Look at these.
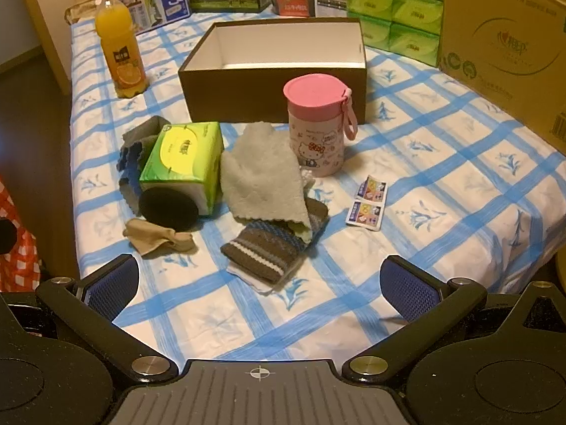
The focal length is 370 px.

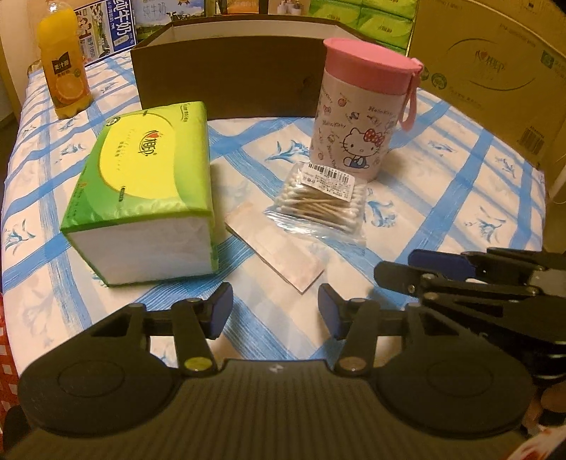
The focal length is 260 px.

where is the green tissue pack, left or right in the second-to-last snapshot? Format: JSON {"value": "left"}
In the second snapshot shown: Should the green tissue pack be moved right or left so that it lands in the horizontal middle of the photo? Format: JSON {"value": "right"}
